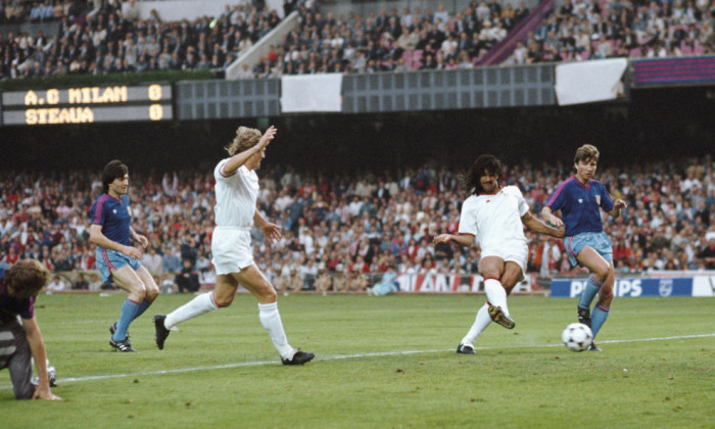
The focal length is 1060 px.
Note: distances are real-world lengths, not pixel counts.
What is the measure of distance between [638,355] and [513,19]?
79.1 ft

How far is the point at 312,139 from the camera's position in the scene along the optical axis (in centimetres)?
3788

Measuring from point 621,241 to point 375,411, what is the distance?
71.7 feet

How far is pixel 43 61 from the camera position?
39.7 m

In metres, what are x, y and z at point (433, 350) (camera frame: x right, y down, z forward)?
(0.82, 1.46, 11.39)

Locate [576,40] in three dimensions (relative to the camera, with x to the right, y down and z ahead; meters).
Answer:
(6.42, -5.10, 31.14)

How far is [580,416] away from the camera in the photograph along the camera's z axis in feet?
22.2

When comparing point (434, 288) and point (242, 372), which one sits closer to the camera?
point (242, 372)

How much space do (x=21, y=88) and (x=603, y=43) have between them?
19725mm

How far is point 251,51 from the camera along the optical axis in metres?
36.6

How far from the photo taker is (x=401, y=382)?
27.8ft

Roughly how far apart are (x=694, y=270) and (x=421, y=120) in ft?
41.4

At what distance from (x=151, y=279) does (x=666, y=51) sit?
70.7ft

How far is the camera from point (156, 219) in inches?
1443

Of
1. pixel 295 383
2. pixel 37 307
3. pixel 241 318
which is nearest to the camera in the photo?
pixel 295 383

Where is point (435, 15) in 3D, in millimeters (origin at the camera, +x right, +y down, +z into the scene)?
(2554, -6495, 34750)

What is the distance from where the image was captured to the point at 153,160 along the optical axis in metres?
40.6

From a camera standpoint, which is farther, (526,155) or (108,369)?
(526,155)

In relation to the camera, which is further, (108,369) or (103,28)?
(103,28)

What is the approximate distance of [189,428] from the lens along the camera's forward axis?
21.2 ft

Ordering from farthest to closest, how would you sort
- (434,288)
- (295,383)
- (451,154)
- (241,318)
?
1. (451,154)
2. (434,288)
3. (241,318)
4. (295,383)

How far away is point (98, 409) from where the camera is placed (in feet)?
23.7

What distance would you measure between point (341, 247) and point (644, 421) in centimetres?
2539
